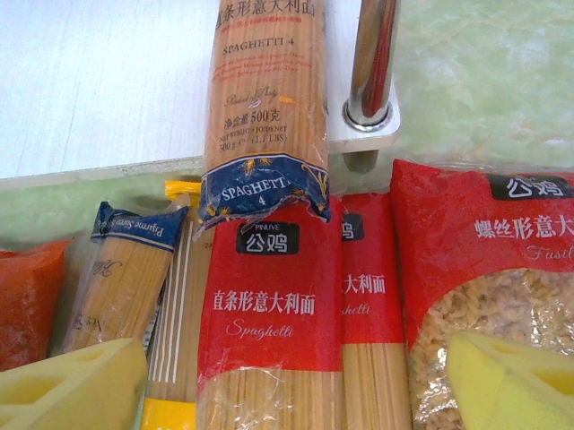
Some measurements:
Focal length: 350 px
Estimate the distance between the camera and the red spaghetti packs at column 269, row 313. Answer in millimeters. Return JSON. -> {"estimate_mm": 202}
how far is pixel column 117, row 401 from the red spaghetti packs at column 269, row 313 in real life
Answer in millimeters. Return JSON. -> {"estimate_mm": 126}
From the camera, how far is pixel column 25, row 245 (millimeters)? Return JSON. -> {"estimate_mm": 305}
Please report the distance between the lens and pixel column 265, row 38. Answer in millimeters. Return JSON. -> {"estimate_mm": 220}
